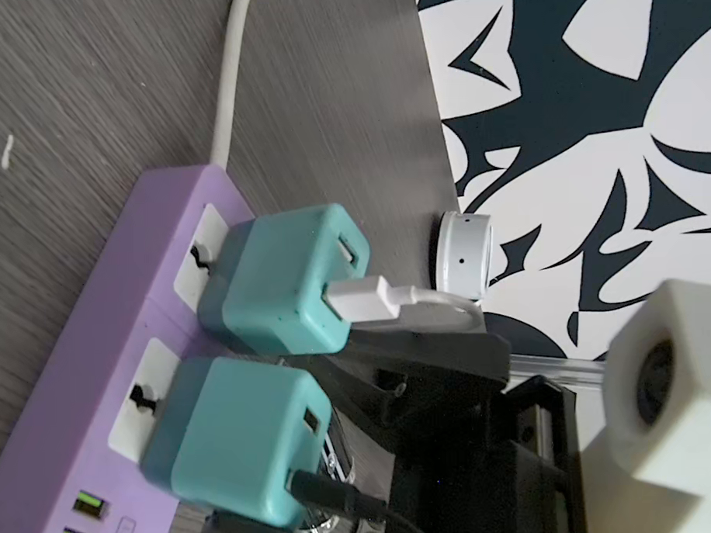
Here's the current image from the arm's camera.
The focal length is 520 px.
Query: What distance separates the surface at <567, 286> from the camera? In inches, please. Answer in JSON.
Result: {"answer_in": 33.4}
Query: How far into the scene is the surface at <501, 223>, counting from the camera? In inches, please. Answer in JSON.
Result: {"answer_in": 30.2}
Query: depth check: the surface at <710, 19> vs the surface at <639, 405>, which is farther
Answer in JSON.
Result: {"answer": "surface at <710, 19>"}
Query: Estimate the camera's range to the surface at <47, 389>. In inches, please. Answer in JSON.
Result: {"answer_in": 5.4}
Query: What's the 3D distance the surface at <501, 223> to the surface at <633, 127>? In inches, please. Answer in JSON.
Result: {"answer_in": 7.1}
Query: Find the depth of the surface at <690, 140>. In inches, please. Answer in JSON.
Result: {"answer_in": 24.9}
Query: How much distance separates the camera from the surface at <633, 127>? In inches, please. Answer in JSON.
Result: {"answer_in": 24.8}
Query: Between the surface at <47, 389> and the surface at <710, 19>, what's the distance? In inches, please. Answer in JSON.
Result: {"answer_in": 23.2}
